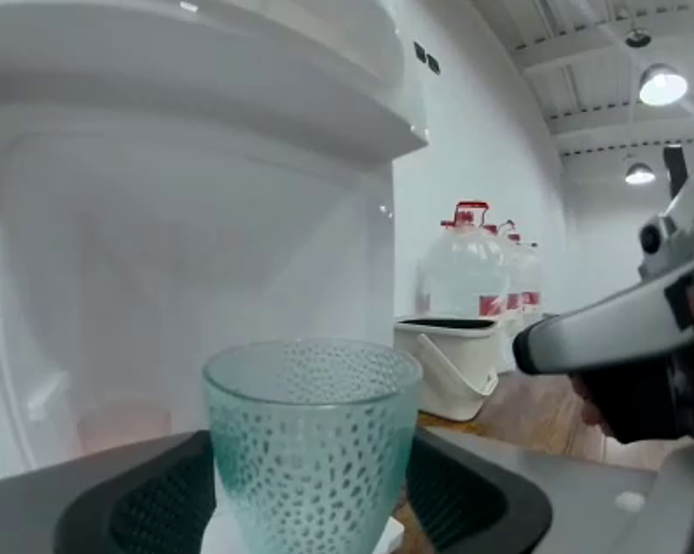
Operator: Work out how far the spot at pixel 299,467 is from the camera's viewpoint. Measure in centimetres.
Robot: The camera is 5.6 cm from the spot at pixel 299,467.
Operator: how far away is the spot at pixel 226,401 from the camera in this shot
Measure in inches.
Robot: Somewhere near 2.4 in.
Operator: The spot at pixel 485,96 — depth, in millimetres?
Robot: Close to 1643 mm.
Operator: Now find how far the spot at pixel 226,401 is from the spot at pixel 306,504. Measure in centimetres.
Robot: Just about 3.7 cm.
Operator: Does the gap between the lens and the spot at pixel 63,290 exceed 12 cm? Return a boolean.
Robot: True
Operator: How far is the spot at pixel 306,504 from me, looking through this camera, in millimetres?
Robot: About 57 mm.
